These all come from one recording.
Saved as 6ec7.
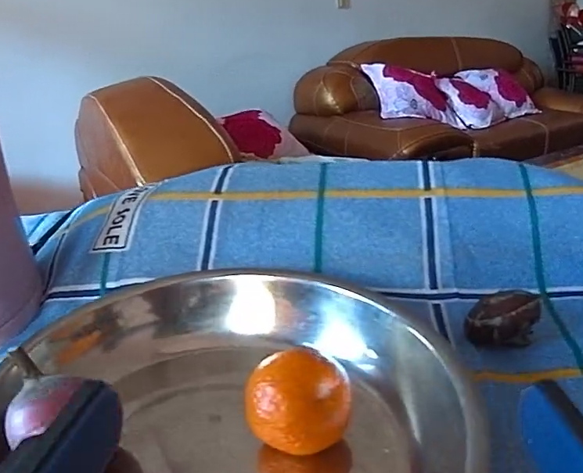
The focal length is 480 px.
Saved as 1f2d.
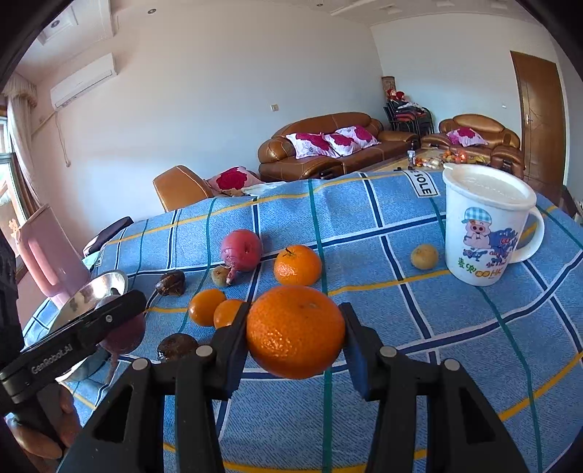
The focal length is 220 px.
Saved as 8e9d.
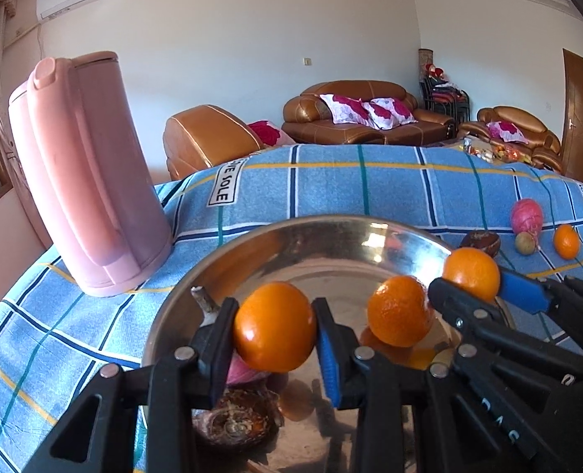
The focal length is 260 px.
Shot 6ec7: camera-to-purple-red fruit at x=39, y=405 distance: 0.174 m
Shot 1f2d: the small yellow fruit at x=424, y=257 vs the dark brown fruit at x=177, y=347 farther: the small yellow fruit
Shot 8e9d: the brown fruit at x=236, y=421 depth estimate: 0.097 m
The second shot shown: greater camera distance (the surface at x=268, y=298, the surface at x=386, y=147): the surface at x=386, y=147
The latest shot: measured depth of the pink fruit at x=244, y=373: 0.113 m
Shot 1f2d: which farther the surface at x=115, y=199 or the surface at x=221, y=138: the surface at x=221, y=138
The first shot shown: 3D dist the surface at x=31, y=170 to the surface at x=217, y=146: 1.411 m
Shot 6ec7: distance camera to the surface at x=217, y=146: 1.212 m
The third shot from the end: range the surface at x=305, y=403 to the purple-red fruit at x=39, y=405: 0.114 m
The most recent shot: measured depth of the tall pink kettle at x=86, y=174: 0.115 m
